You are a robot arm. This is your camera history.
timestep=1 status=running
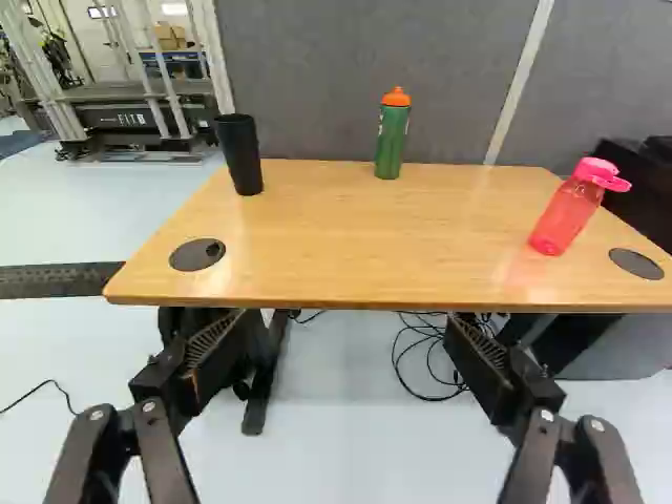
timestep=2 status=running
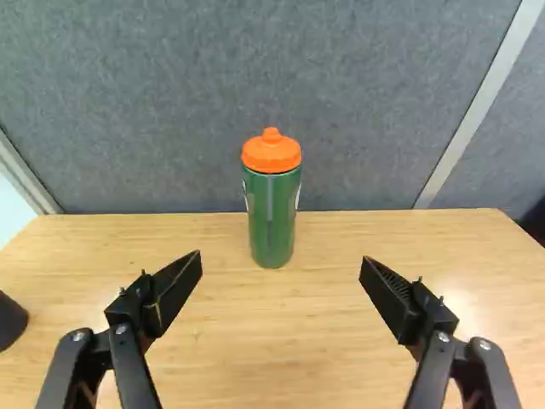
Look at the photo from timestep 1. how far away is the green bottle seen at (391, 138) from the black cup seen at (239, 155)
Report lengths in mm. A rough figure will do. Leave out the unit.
370

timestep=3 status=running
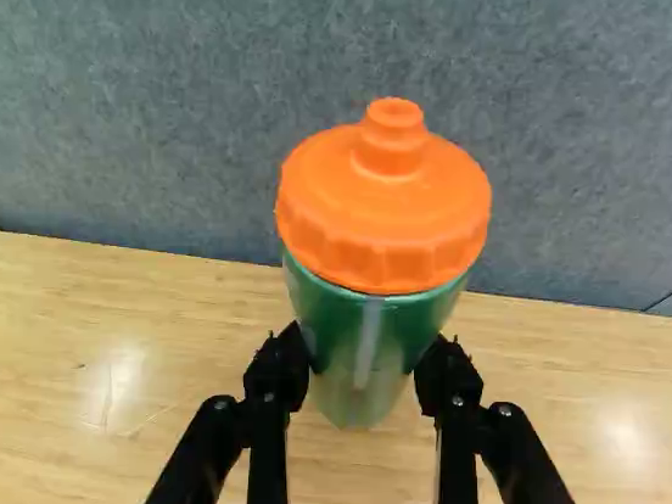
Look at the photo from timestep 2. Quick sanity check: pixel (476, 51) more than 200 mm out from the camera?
yes

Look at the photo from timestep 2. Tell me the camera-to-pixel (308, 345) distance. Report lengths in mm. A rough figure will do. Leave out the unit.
257

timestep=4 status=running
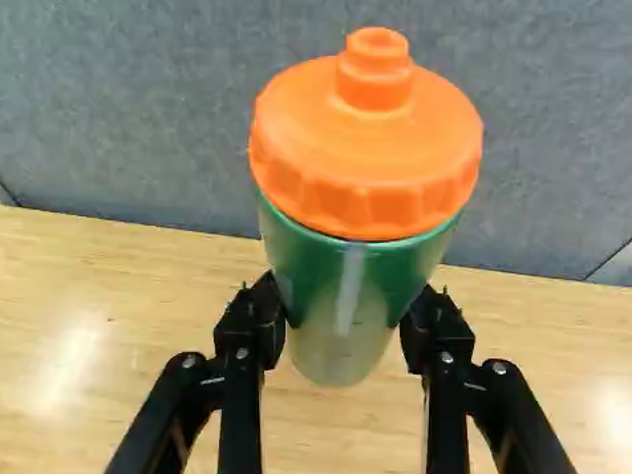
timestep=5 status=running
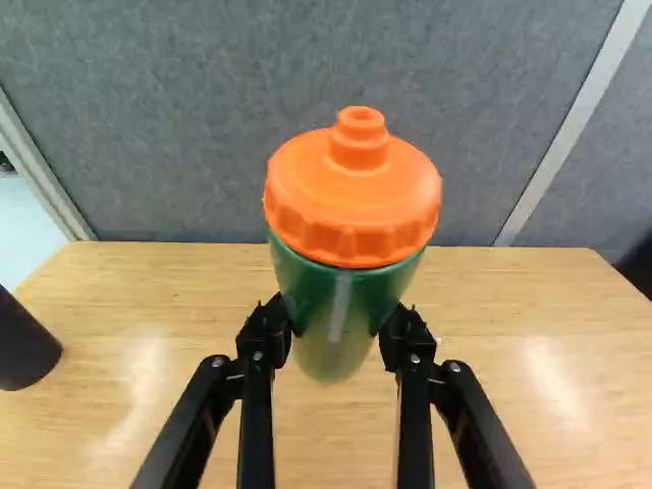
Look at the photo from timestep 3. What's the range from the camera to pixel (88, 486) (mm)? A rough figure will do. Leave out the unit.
196

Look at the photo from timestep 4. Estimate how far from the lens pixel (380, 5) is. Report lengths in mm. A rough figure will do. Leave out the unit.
227

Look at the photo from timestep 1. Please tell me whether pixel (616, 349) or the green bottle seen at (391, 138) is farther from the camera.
pixel (616, 349)

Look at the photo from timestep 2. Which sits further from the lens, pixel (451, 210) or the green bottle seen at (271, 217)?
pixel (451, 210)

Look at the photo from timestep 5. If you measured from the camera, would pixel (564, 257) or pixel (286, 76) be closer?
pixel (286, 76)

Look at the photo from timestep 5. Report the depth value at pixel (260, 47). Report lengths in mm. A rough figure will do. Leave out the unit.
299

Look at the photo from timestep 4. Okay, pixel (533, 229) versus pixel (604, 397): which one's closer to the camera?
pixel (604, 397)

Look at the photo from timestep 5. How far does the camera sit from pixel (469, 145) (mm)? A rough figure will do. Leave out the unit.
386

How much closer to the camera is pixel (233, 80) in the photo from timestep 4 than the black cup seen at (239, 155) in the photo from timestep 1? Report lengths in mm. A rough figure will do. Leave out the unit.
248

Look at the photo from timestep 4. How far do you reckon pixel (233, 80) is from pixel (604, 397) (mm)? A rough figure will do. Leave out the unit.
483

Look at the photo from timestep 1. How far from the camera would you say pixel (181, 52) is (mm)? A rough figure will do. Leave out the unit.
4122

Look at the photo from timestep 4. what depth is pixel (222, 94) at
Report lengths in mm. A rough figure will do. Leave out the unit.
302

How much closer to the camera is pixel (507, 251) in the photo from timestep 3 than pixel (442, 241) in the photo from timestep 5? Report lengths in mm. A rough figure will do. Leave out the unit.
228

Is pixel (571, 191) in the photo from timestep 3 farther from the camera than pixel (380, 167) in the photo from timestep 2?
no

